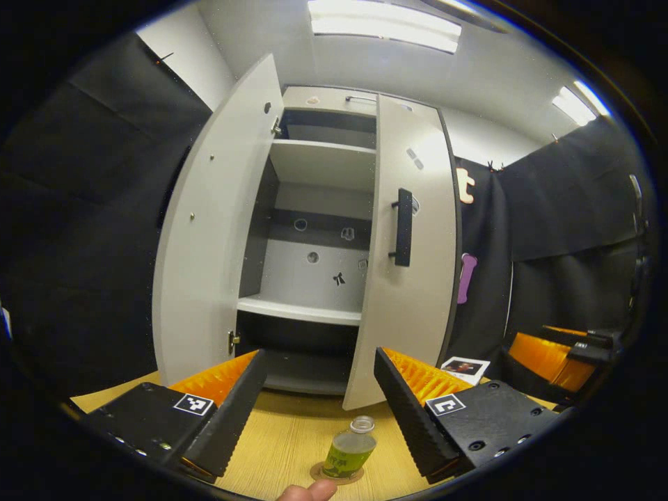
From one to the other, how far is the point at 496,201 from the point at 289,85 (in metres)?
1.182

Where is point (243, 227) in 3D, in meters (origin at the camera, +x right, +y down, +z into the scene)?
(-0.174, -0.052, 0.403)

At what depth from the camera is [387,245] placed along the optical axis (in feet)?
1.301

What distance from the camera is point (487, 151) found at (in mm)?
1114

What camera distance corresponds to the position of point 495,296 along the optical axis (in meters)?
0.961

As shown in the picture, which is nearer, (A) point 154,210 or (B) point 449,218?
(B) point 449,218

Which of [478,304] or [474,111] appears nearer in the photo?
[478,304]

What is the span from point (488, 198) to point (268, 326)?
1294mm

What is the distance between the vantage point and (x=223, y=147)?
0.252 meters

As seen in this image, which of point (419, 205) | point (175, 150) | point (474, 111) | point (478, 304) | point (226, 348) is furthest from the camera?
point (474, 111)

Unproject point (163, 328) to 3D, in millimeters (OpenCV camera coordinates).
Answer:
(-171, 90, 162)

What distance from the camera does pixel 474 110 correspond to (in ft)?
3.991

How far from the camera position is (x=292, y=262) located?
680 millimetres

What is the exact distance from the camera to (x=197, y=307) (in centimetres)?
24.1

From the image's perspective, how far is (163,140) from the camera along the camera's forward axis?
64.7cm

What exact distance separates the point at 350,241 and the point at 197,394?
65.3 cm

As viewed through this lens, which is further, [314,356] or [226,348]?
[314,356]

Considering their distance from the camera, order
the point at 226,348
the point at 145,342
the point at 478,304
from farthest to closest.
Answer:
the point at 478,304, the point at 145,342, the point at 226,348

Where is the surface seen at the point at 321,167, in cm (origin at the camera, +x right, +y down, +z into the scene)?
(-3.5, -27.2, 59.8)

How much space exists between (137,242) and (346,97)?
926mm

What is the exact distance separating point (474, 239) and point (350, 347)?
0.869 meters

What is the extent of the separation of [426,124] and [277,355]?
2.772 feet

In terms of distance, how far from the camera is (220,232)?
0.985 ft
